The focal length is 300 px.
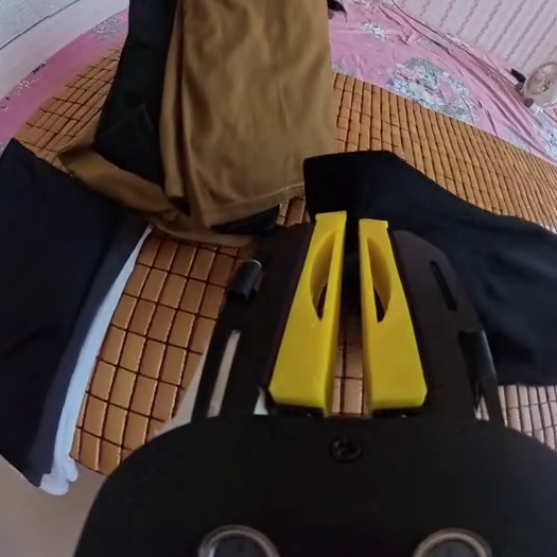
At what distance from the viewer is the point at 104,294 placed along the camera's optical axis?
29.9 centimetres

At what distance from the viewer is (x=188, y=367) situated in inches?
12.50

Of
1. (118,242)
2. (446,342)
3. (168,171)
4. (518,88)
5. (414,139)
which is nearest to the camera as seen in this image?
(446,342)

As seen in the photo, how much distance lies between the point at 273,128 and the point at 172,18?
0.595 feet

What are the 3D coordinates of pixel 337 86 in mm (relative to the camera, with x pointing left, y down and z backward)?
(-121, -441, -588)

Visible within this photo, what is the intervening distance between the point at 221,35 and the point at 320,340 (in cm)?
32.2

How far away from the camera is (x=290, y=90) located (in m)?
0.298

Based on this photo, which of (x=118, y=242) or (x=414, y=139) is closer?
(x=118, y=242)

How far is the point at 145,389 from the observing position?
0.992 ft

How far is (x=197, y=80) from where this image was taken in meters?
0.254

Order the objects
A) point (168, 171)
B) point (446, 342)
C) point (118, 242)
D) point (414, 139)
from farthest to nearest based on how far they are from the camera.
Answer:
point (414, 139) → point (118, 242) → point (168, 171) → point (446, 342)

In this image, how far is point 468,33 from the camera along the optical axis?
1.095 m

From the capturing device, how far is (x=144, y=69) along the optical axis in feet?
0.864

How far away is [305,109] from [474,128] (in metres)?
0.635

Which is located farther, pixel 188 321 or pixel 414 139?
pixel 414 139

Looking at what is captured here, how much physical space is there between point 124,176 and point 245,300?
279 mm

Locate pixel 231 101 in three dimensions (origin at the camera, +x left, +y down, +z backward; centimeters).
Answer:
(5.5, -17.3, -26.9)

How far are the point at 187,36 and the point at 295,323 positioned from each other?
12.71 inches

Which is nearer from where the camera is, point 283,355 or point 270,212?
point 283,355

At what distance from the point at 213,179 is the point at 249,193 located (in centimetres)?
4.5

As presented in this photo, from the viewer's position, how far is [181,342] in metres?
0.328

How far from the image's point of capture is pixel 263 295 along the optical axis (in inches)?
3.54

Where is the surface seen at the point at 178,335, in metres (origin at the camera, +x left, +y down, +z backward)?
(0.111, 0.064, -0.330)
